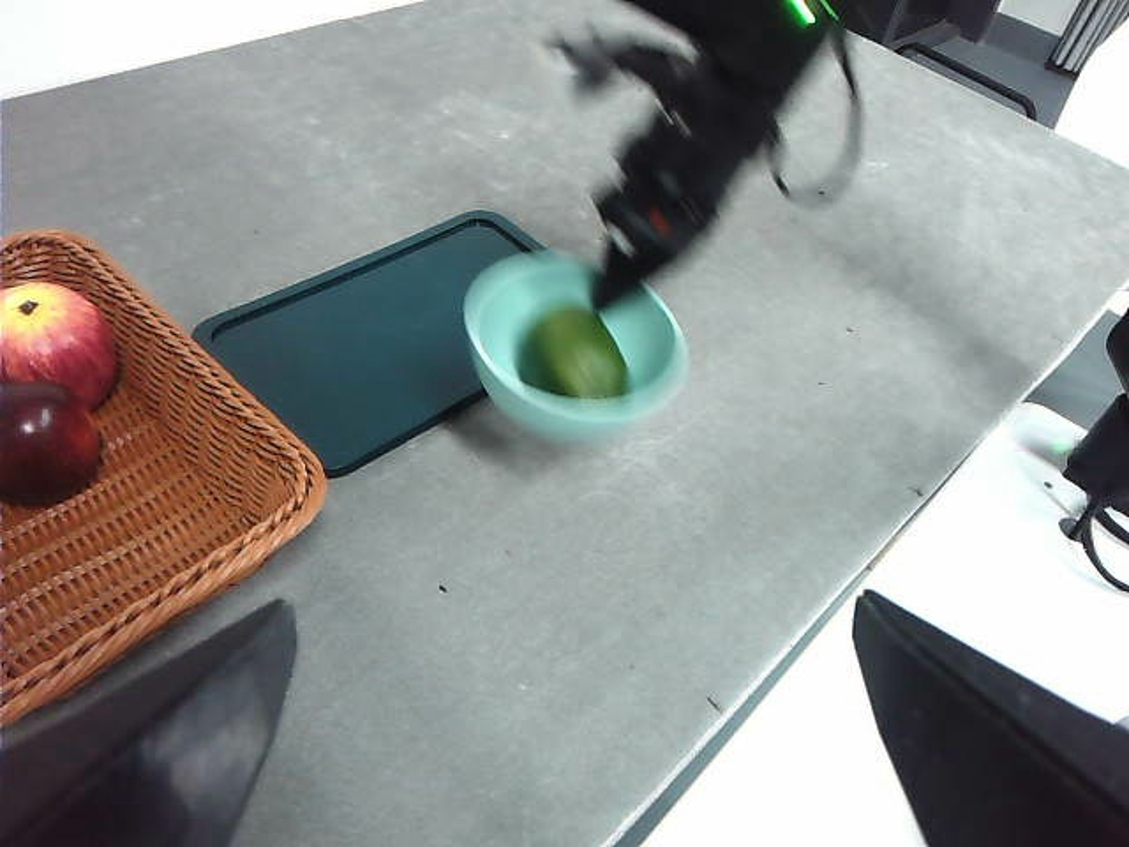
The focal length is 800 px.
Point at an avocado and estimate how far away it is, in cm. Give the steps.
Location: (575, 353)
Edge pixels: (546, 314), (610, 396)
Span in pixels = √((610 - 546)² + (396 - 314)²) = 104 px
True span ≈ 6.5 cm
Depth = focal length · true span / span in pixels = 800 · 6.5 / 104 = 50.0 cm
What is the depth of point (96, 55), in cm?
74.6
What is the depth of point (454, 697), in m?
0.409
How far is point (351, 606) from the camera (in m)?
0.435
